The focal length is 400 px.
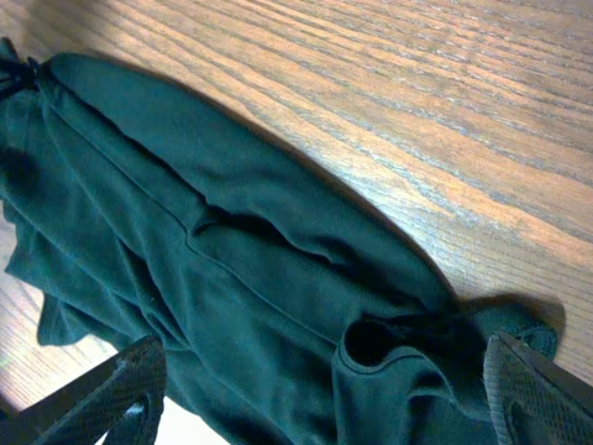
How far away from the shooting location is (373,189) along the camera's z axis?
0.879 feet

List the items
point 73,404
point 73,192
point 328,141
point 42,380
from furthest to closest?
point 42,380
point 73,192
point 328,141
point 73,404

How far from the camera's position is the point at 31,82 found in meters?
0.359

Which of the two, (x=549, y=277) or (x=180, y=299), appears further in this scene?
(x=180, y=299)

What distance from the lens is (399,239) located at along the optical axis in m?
0.262

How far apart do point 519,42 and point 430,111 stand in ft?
0.203

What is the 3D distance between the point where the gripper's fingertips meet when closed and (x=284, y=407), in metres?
0.188

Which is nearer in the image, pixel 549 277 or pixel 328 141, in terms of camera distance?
pixel 549 277

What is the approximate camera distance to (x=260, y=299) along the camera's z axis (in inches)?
10.99

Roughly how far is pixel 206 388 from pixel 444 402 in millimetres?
179

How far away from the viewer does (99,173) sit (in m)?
0.336

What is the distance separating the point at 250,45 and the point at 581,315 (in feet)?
0.924

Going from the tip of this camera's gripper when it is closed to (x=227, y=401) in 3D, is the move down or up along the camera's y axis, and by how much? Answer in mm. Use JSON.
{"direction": "down", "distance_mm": 102}

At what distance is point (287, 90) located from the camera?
28.5cm

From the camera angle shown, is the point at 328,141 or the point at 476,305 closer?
the point at 476,305

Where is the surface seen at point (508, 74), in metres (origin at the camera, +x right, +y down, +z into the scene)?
(0.125, -0.087, 0.227)

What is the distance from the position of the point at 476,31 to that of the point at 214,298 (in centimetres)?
24.4

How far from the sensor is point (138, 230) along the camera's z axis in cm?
32.2

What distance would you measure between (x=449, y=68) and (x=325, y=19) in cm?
9.0

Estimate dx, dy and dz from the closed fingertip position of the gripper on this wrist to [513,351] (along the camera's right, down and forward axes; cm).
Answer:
(3.5, -1.0, -2.2)

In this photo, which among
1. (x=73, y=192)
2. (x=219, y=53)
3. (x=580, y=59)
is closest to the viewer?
(x=580, y=59)

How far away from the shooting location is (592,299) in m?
0.222

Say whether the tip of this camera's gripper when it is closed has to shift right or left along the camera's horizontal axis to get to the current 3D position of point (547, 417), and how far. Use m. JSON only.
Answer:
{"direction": "right", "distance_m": 0.031}

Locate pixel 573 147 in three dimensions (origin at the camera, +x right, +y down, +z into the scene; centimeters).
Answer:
(15.9, -4.3, 21.8)

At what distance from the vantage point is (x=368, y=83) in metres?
0.261

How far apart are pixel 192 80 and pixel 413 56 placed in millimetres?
169

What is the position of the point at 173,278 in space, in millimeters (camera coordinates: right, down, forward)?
(-92, 42, 309)
